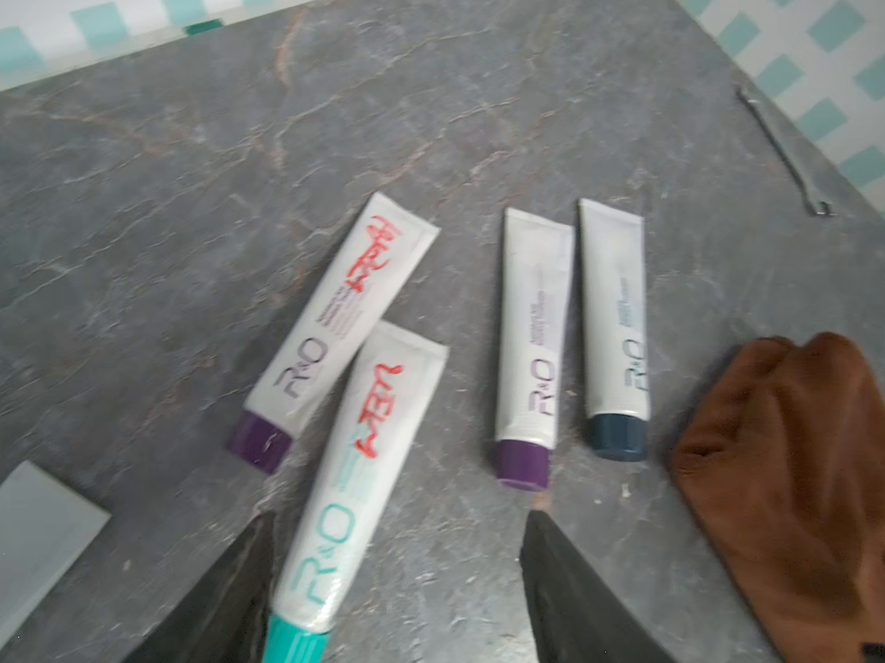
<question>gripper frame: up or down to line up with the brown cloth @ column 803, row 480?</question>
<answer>Down.</answer>
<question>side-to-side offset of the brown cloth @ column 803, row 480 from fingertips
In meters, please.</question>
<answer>Right: 0.231 meters.</answer>
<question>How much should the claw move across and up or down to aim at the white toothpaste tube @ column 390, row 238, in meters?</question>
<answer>Left: 0.003 meters; up: 0.029 meters.</answer>
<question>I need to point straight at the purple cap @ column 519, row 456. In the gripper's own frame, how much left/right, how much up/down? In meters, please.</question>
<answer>Right: 0.062 meters; down: 0.051 meters.</answer>
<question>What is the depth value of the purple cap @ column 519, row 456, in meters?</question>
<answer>0.190 meters.</answer>
